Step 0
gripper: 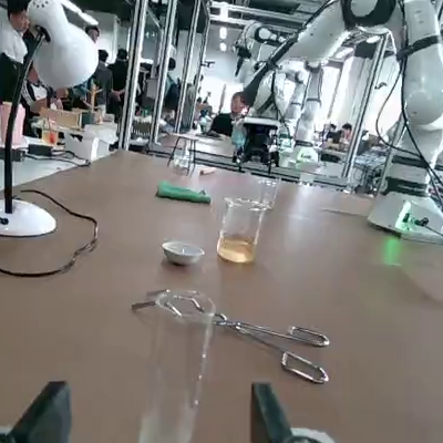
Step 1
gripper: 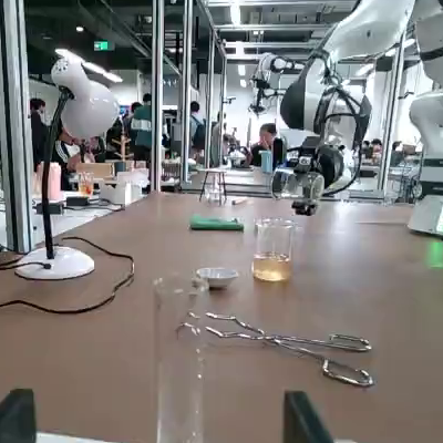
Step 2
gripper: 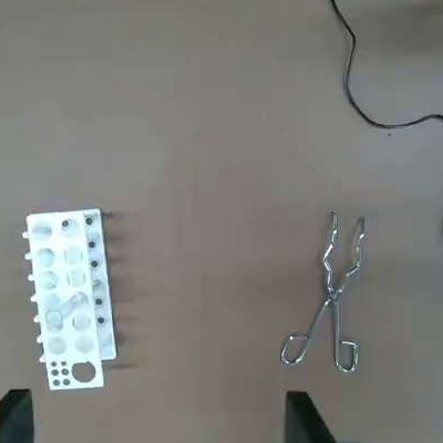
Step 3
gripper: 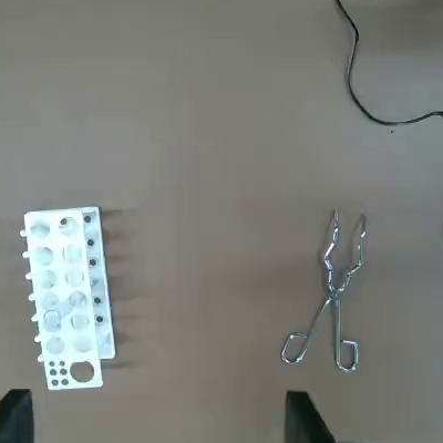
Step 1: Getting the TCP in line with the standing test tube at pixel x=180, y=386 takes 7 mm right and 6 mm up.
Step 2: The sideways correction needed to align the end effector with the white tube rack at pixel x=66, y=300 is 142 mm left.
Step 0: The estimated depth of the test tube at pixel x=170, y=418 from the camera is 132 mm.
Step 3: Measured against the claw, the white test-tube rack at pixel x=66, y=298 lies left.
